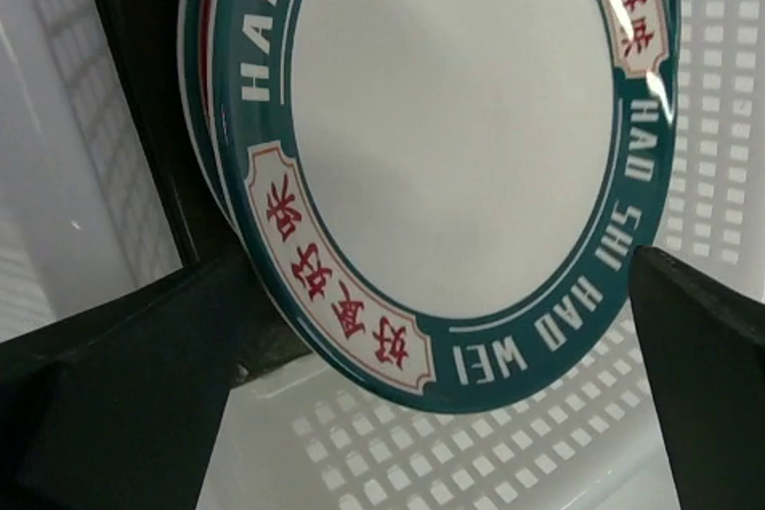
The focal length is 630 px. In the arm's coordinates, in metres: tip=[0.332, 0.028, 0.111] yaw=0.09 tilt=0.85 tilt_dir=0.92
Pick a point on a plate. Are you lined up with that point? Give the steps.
Plate: at (445, 45)
Where the gripper would land if it went straight down: (351, 211)
Error right in the image ≈ 0.037 m
Error up in the image ≈ 0.046 m
Image right, in the arm's axes = (cos(yaw), sin(yaw)) = (cos(0.09), sin(0.09)) = (0.996, 0.090)
Image up, in the arm's axes = (-sin(yaw), cos(yaw)) = (-0.090, 0.996)
Move = error right × image right + error up × image up = 0.037 × (0.996, 0.090) + 0.046 × (-0.090, 0.996) = (0.033, 0.049) m
Goal = tip + move = (0.332, 0.028) + (0.033, 0.049) = (0.365, 0.077) m
Length of the move = √(0.033² + 0.049²) = 0.059 m
Lined up (within 0.02 m)? 0.059 ≥ 0.02, so no
